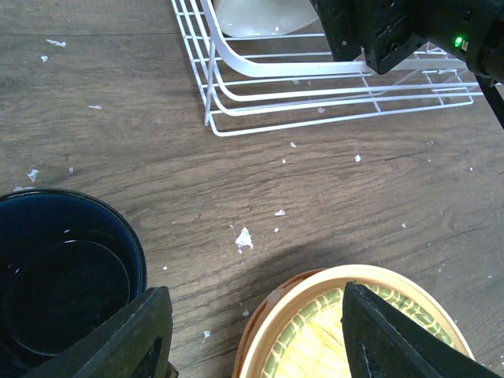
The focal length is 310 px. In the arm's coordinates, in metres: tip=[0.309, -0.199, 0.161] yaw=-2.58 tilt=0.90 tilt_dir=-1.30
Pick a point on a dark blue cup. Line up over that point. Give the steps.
Dark blue cup: pixel (72, 260)
Going straight down, the gripper lands at: (188, 317)
Offset right in the image ≈ -0.081 m
Offset up in the image ≈ 0.034 m
Image right, in the arm's axes = (cos(yaw), sin(yaw)) = (cos(-2.58), sin(-2.58)) = (-0.846, -0.533)
Image up, in the arm's axes = (-sin(yaw), cos(yaw)) = (0.533, -0.846)
Move = offset right × image right + offset up × image up = -0.081 × (-0.846, -0.533) + 0.034 × (0.533, -0.846) = (0.087, 0.014) m
New position = tip + move = (0.309, -0.199) + (0.087, 0.014) = (0.396, -0.185) m
Length of the move = √(0.087² + 0.014²) = 0.088 m
Lined up to begin with (within 0.02 m)? 0.088 ≥ 0.02, so no
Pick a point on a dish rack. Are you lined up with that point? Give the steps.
Dish rack: pixel (272, 82)
Going straight down, the gripper lands at: (188, 317)
Offset right in the image ≈ 0.068 m
Offset up in the image ≈ 0.235 m
Image right, in the arm's axes = (cos(yaw), sin(yaw)) = (cos(-2.58), sin(-2.58)) = (-0.846, -0.533)
Image up, in the arm's axes = (-sin(yaw), cos(yaw)) = (0.533, -0.846)
Move = offset right × image right + offset up × image up = 0.068 × (-0.846, -0.533) + 0.235 × (0.533, -0.846) = (0.068, -0.235) m
New position = tip + move = (0.309, -0.199) + (0.068, -0.235) = (0.377, -0.434) m
Length of the move = √(0.068² + (-0.235)²) = 0.245 m
Lined up (within 0.02 m)? 0.245 ≥ 0.02, so no
